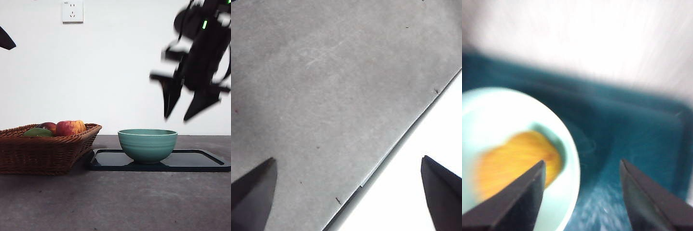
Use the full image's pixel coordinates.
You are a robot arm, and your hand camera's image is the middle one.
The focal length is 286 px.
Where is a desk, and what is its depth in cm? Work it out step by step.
Location: (332, 70)
Opposite edges: (239, 0), (399, 137)
Size in pixels = sqrt((399 - 239)^2 + (137 - 0)^2) = 211 px
Physical size: about 25.2 cm
Distance from the camera = focal length * physical size / size in pixels = 286 * 25.2 / 211 = 34.2 cm
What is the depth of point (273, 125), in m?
0.300
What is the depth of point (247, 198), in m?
0.093
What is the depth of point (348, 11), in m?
0.396
